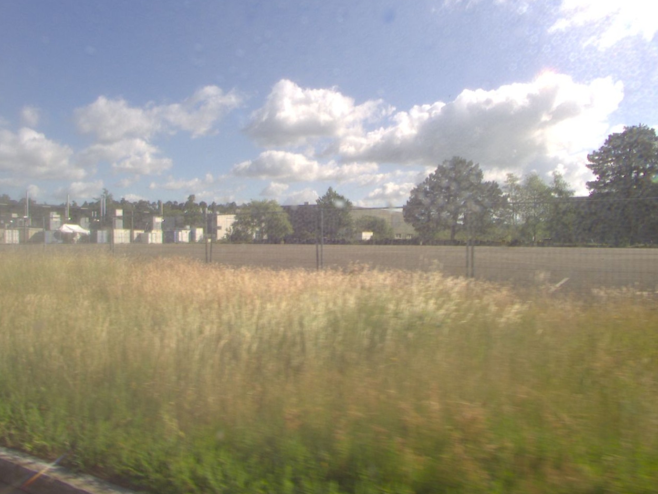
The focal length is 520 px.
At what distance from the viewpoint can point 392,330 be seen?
5.29 meters

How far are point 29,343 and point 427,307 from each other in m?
4.33

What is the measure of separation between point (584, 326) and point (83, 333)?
545 cm

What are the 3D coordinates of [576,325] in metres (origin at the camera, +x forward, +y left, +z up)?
(5.72, -2.64, -0.80)

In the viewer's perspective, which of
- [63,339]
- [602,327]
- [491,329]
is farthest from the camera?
[491,329]

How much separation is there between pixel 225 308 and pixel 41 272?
209 inches

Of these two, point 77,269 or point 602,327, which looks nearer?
point 602,327

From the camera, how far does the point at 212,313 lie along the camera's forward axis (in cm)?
678

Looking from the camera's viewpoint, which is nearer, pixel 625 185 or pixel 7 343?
pixel 7 343

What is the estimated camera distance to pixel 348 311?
626 cm

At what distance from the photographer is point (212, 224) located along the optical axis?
13905mm

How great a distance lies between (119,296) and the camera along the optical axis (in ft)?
25.9

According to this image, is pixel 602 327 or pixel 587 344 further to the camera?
pixel 602 327

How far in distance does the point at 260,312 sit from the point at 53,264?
6162 millimetres

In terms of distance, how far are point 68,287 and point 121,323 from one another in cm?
378

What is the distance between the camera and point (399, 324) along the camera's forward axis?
5.76 meters

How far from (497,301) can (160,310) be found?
182 inches

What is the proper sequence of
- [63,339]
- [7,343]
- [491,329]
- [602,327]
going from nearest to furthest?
1. [7,343]
2. [63,339]
3. [602,327]
4. [491,329]

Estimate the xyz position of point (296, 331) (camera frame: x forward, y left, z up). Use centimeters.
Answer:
(595, 38, -94)

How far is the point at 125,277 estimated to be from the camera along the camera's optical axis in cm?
892

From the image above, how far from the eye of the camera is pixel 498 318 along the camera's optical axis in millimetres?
5983

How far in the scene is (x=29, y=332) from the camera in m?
5.72

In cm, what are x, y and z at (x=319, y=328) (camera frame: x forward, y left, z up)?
(491, 10, -75)
